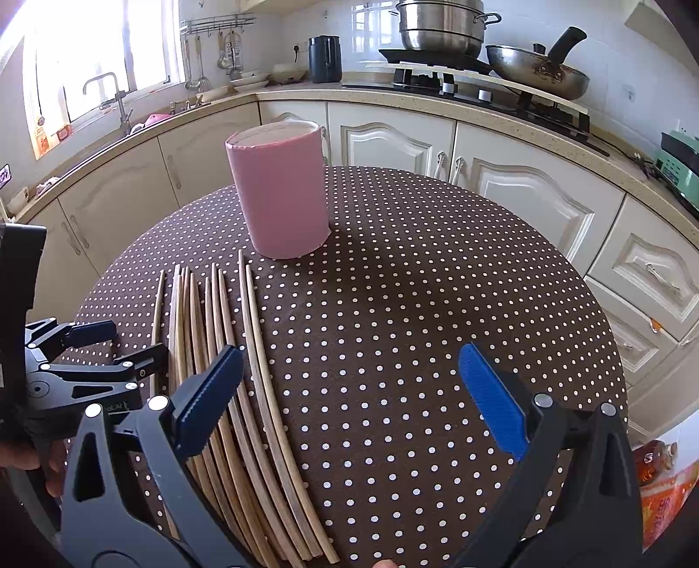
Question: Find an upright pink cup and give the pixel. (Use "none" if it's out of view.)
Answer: x=280, y=192

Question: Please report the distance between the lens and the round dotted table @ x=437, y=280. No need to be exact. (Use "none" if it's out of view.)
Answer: Close to 0.21 meters.

